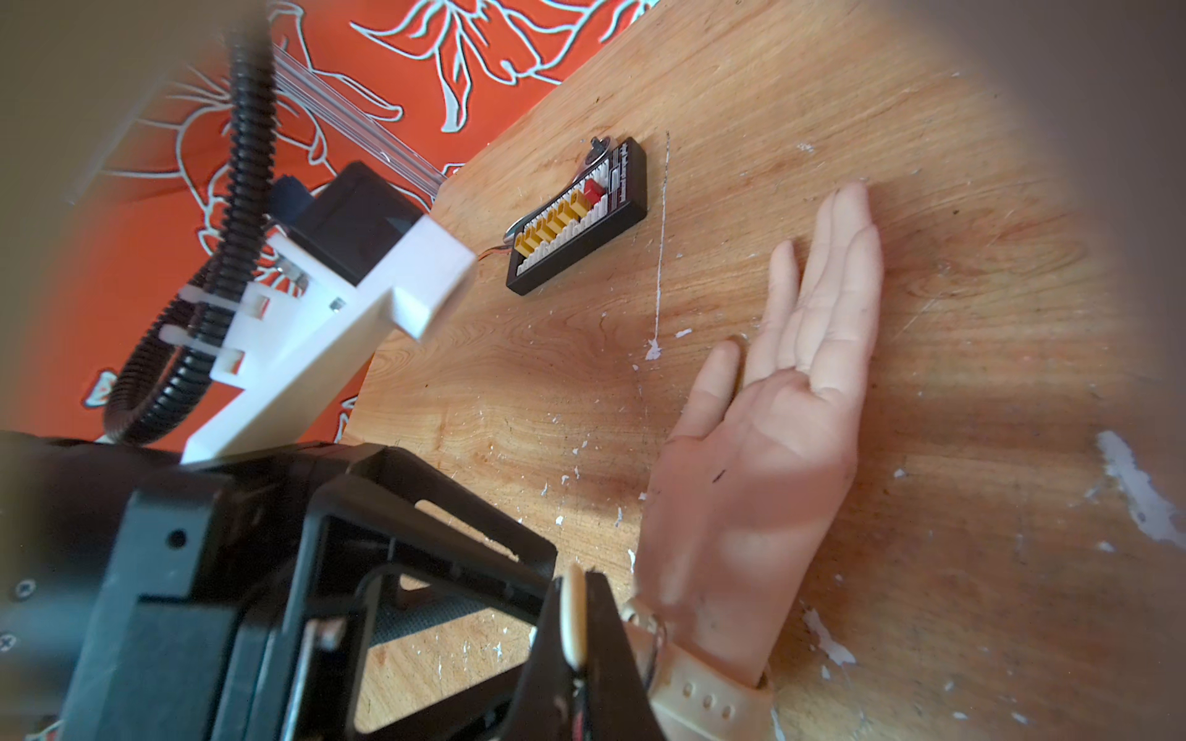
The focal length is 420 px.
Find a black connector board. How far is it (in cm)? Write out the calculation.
Location: (599, 207)
Opposite edges: (508, 287), (645, 167)
Size in the image = √((645 - 508)² + (287 - 167)²) = 182 px
True size ≈ 14.7 cm
Distance = focal length · true size / size in the image = 420 · 14.7 / 182 = 33.9 cm
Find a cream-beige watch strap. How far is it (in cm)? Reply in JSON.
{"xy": [702, 706], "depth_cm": 11.1}
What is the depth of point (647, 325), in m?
0.255
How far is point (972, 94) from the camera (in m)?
0.171
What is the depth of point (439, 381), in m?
0.449
